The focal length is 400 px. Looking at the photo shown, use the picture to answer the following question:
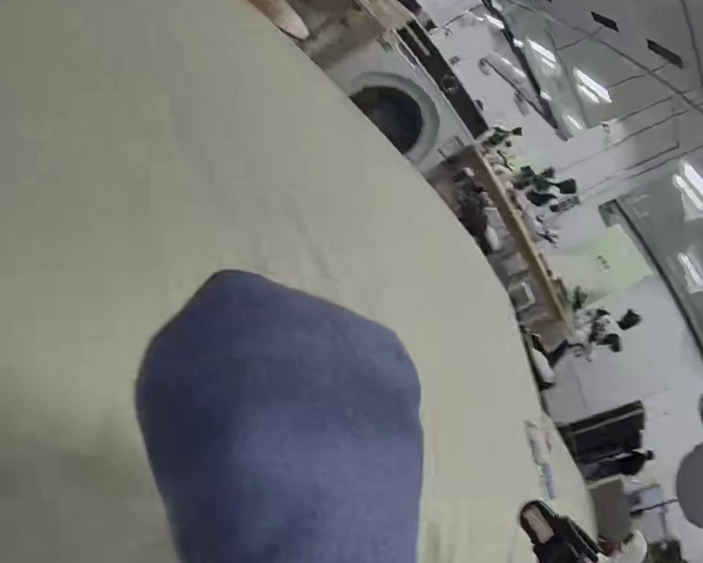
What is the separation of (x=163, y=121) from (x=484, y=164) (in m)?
1.65

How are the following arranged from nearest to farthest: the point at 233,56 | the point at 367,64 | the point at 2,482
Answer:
the point at 2,482
the point at 233,56
the point at 367,64

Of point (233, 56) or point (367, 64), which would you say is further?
point (367, 64)

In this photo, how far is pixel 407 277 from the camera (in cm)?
64.4

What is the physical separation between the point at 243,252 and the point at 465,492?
44.3 cm

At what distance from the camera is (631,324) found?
3.81 metres

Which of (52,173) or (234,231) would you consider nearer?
(52,173)

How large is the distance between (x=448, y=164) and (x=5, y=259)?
1.76 meters

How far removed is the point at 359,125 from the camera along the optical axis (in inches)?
34.82

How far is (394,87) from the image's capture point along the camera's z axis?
4.841 ft

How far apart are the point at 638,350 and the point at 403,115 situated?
4976mm

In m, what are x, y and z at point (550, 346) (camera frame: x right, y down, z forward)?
(2.428, 0.681, 4.463)

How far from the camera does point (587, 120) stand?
6836 mm

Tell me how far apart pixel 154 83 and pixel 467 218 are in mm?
4732

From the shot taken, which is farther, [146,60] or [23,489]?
[146,60]

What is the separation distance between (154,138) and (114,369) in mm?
205

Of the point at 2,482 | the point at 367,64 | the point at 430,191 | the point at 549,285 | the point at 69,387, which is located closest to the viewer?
the point at 2,482

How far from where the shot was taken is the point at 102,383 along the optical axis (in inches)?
6.97

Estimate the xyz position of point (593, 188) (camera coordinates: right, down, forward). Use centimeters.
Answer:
(436.5, -186.7, 644.3)

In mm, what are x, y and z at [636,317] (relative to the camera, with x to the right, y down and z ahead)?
(3194, 235, 3780)

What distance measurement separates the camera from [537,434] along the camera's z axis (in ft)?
3.31

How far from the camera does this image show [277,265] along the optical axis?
0.36 metres

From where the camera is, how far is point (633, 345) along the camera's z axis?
4.63 meters
